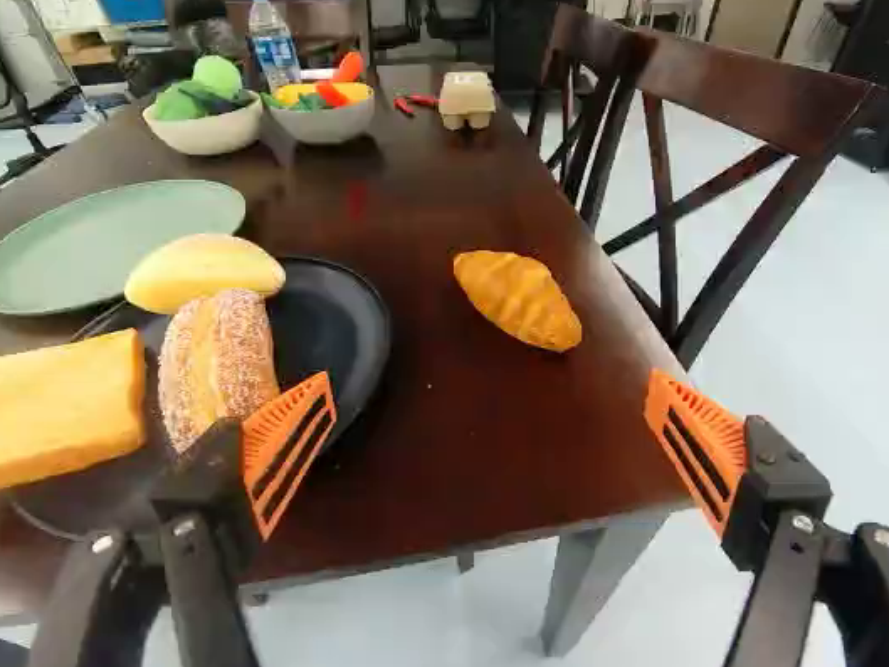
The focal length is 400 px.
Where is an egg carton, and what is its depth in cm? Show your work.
Location: (464, 96)
Edges: (439, 100), (494, 100)
Span in the image = 494 - 439 = 55 px
True span ≈ 9.4 cm
Depth = focal length × true span / span in the image = 400 × 9.4 / 55 = 68.4 cm
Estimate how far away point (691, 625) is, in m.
0.749
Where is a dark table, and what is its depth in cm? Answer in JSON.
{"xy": [457, 472], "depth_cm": 24.8}
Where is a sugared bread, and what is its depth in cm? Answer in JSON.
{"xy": [217, 362], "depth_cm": 23.8}
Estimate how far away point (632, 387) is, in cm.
29.5
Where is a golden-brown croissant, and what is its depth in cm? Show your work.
Location: (518, 301)
Edges: (487, 319), (552, 276)
Span in the image = √((552 - 487)² + (319 - 276)²) = 78 px
True span ≈ 6.3 cm
Depth = focal length × true span / span in the image = 400 × 6.3 / 78 = 32.3 cm
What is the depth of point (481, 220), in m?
0.478
